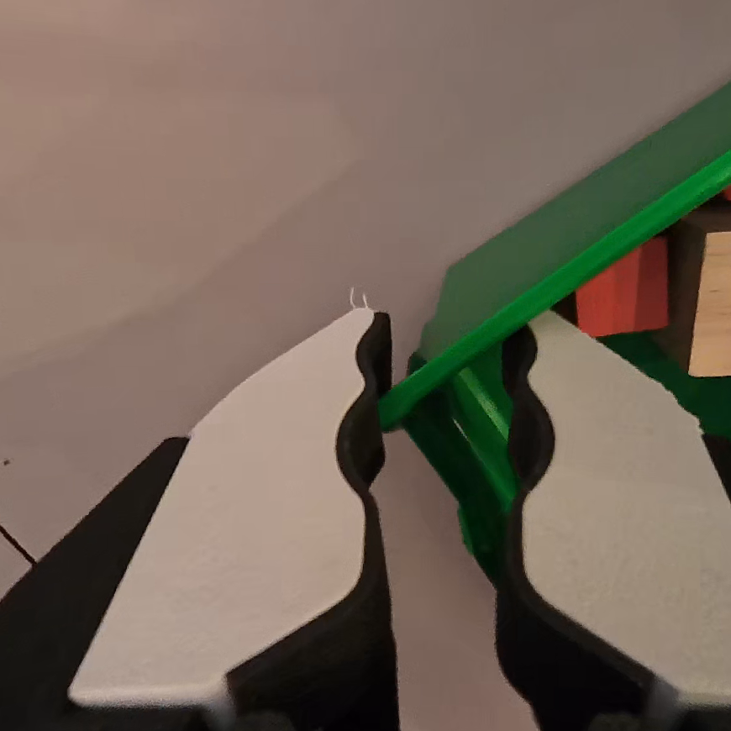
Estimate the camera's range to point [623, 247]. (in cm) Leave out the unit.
10.6
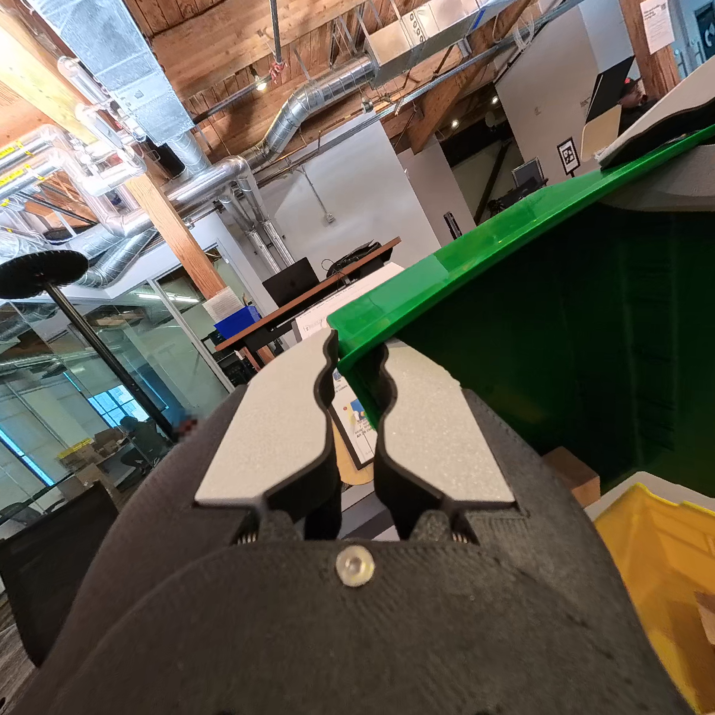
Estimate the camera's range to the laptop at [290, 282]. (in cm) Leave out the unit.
187.5
